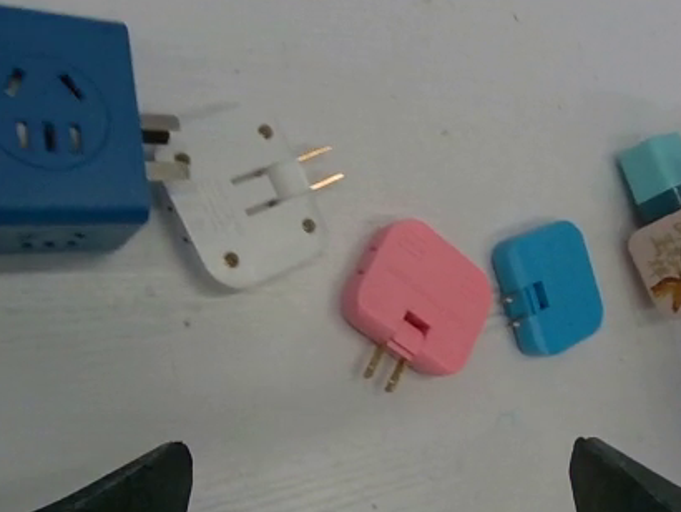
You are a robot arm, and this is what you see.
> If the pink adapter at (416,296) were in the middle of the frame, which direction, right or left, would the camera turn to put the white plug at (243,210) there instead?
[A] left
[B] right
A
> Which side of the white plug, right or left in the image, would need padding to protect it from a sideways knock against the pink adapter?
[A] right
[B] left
A
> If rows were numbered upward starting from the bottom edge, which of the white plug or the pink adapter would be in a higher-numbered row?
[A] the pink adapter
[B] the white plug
B
